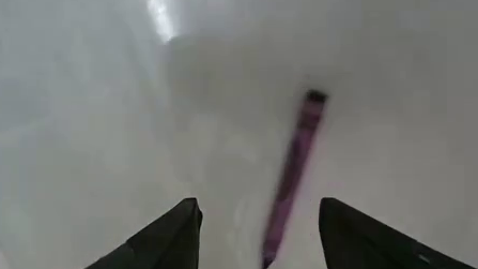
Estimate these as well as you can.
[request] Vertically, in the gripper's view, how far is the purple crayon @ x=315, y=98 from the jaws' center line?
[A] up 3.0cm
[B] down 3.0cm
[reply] A
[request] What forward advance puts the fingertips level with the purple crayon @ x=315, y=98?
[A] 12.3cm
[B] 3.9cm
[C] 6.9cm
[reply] B
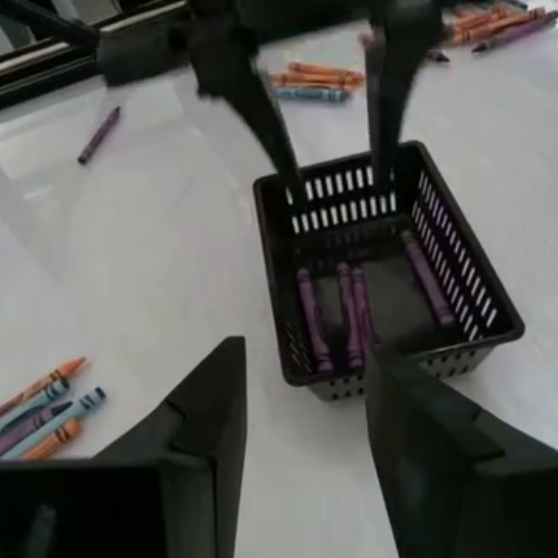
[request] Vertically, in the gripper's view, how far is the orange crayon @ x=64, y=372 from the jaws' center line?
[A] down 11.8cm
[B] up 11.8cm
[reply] A
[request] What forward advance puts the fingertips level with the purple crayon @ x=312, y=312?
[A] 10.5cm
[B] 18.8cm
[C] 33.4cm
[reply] B
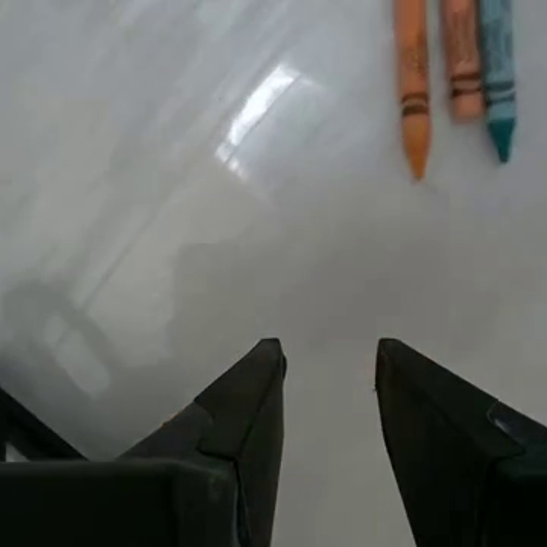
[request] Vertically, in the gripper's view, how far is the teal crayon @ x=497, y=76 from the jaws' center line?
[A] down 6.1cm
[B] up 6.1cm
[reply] B
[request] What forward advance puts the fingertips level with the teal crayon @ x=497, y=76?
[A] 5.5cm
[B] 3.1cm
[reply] A
